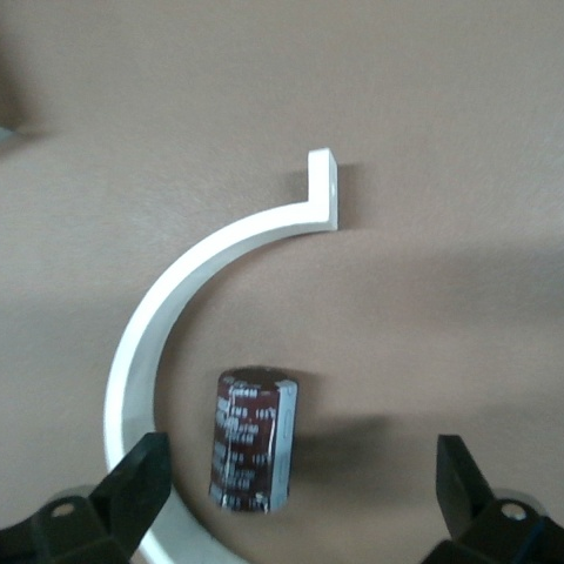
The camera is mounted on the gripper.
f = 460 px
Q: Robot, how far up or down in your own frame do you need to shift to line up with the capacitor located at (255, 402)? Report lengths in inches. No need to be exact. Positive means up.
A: +1
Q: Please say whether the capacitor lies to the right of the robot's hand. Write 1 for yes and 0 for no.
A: 0
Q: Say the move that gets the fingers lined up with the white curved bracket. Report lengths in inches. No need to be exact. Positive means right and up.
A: [-2, -2]
